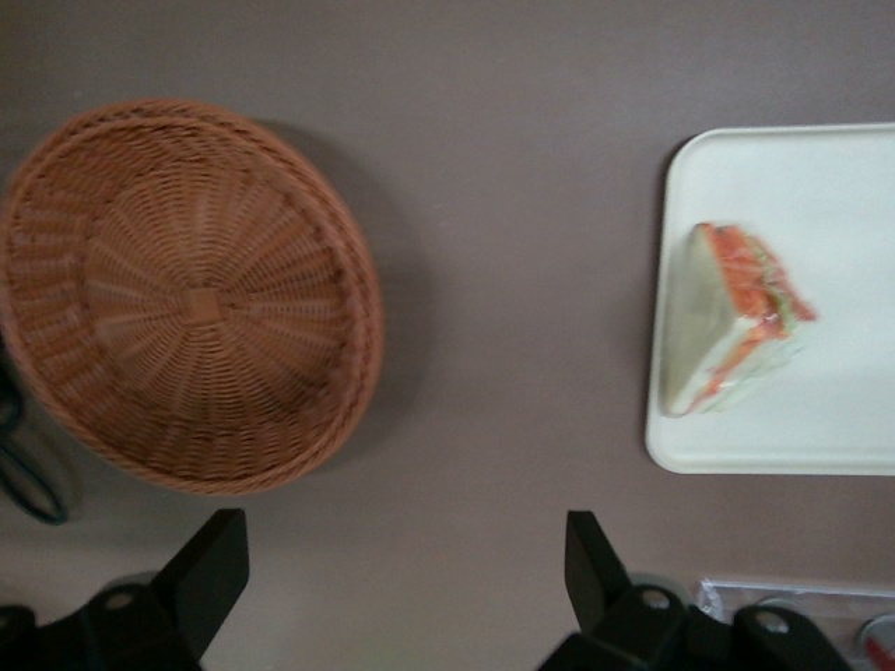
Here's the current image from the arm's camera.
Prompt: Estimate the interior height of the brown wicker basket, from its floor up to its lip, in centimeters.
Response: 4.6

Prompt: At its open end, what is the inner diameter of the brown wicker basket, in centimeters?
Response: 27.5

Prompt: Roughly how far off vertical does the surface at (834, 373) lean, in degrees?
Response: 90

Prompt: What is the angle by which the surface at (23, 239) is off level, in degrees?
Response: 53

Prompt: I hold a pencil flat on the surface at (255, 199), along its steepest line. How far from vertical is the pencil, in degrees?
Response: 87

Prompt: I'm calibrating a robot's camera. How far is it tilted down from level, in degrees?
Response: 73

